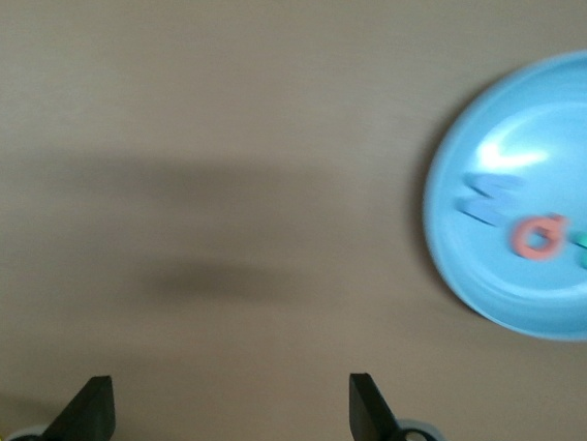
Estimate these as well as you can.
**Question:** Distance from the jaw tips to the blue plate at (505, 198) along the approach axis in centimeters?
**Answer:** Approximately 13.7cm.

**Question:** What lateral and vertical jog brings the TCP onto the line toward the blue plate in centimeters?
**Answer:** 19.5cm right; 7.0cm up.

